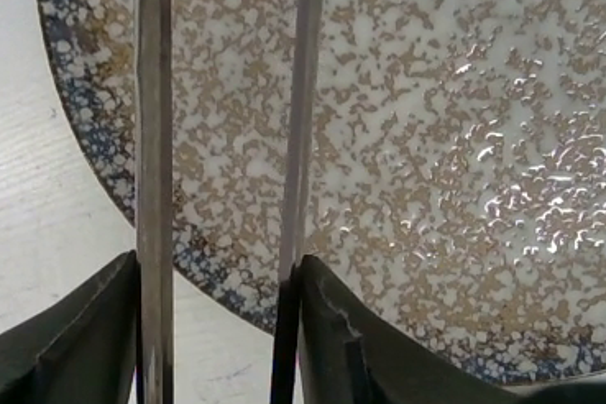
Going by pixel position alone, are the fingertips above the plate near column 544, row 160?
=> No.
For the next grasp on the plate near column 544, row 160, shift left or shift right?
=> Right for the plate near column 544, row 160.
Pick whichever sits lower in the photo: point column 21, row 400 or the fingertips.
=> In the photo, point column 21, row 400 appears lower than the fingertips.
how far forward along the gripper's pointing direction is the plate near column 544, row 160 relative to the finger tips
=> About 5.5 cm, forward only.
